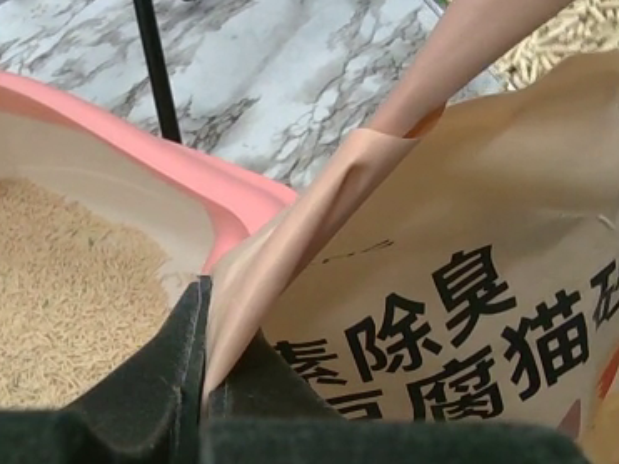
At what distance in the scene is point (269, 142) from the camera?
487 mm

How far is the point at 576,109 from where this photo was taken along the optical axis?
0.14 meters

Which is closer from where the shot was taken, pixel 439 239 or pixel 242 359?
pixel 242 359

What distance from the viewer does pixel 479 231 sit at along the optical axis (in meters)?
0.15

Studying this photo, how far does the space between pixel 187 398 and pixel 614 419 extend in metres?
0.21

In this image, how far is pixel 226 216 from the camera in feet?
1.09

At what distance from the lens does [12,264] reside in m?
0.45

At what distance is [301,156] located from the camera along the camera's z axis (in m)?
0.47

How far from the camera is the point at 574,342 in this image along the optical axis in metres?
0.18

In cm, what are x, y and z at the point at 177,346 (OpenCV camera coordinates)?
(-2.1, 1.8, 10.4)

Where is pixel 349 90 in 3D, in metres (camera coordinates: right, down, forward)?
(0.030, -0.108, 0.502)

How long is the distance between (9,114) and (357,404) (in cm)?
35.5

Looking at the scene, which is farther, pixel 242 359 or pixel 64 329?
pixel 64 329

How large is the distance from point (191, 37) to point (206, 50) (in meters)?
0.03

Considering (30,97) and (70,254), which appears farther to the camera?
(70,254)

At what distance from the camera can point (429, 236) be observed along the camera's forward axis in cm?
15.0

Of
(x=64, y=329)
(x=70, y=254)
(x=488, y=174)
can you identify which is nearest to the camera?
(x=488, y=174)

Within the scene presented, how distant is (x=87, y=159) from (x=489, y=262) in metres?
0.37

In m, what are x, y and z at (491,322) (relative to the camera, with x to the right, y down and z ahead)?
(0.045, 0.022, 0.167)

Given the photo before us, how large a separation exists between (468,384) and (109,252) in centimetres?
32.9

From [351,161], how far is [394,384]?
88 mm

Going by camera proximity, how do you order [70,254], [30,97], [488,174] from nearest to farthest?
[488,174] → [30,97] → [70,254]

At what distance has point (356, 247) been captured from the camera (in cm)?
14.6
